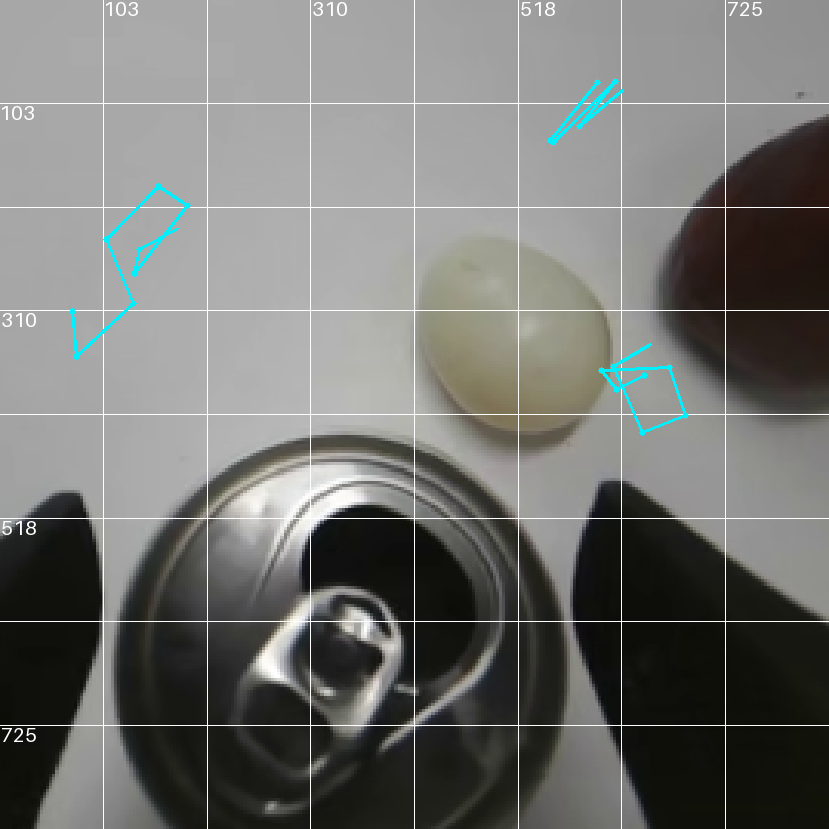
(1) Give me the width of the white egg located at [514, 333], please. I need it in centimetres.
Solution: 5.0
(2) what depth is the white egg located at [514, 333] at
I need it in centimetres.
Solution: 18.9
